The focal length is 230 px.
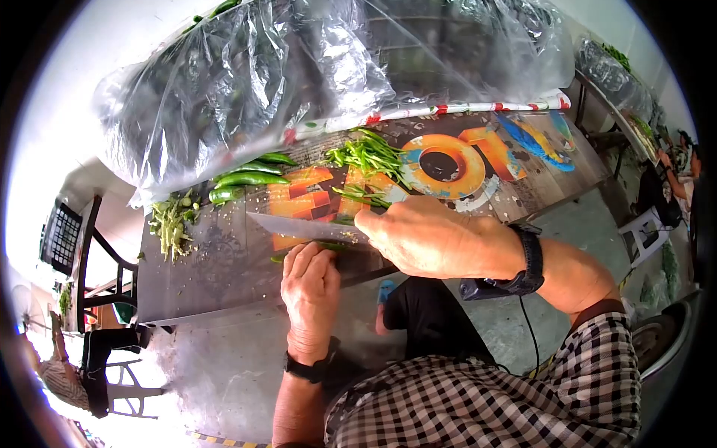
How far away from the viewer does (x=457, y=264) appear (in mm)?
168

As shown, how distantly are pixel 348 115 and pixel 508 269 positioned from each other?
34.8 centimetres

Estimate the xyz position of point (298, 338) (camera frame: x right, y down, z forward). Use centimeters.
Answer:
(-7.4, 14.1, 25.4)

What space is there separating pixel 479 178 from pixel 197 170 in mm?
470

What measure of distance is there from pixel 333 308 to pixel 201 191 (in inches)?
14.80

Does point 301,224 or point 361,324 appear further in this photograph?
point 361,324

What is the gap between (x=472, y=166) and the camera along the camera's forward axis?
0.351 metres

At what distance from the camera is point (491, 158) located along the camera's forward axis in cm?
35.4

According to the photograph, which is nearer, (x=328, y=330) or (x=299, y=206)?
(x=328, y=330)

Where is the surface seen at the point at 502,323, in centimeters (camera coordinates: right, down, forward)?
(68.1, 46.6, 86.2)

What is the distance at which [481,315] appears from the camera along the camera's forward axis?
2.894 feet

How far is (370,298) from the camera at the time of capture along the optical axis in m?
0.995

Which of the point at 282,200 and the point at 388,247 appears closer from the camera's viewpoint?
the point at 388,247

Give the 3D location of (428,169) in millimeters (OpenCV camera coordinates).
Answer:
(114, -90, 357)

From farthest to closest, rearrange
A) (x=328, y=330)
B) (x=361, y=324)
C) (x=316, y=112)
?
(x=361, y=324)
(x=316, y=112)
(x=328, y=330)

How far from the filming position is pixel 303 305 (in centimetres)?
24.4

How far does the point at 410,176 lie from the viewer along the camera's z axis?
353mm

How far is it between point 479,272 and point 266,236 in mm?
297

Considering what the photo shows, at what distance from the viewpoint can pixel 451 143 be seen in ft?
1.230

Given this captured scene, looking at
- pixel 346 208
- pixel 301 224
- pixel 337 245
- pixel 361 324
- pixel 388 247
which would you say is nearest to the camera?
pixel 388 247

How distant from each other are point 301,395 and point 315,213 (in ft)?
0.856

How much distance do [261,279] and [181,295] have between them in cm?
17.5

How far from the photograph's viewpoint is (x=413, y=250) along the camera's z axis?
184mm
